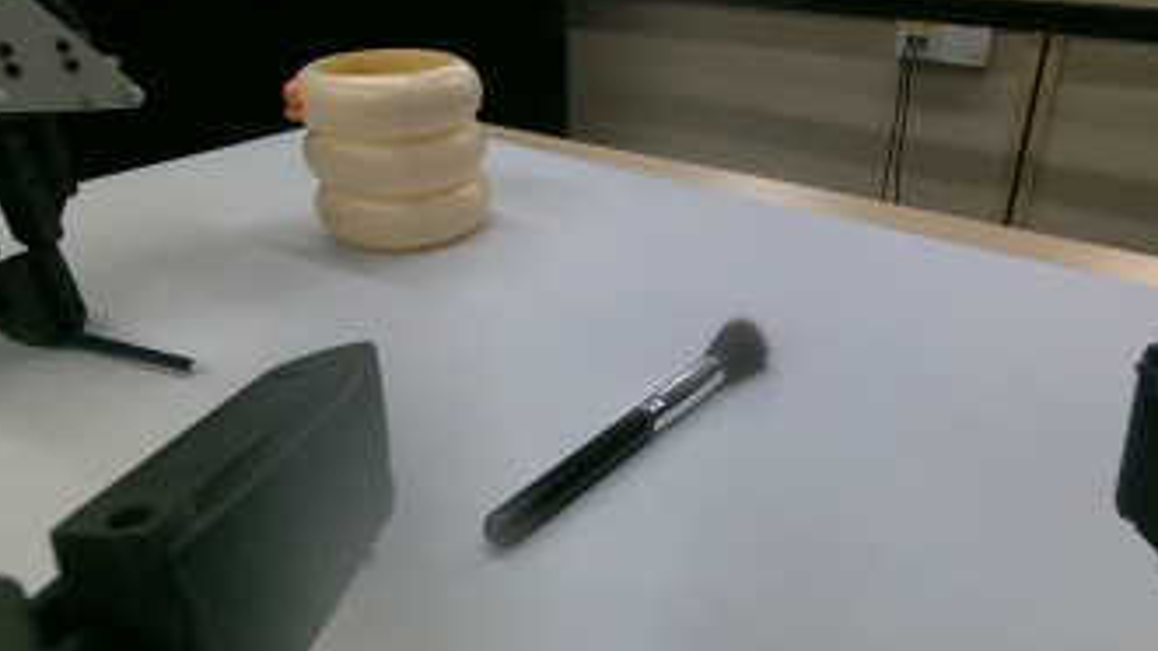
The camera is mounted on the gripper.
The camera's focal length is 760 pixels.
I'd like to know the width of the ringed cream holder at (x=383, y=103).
9.6cm
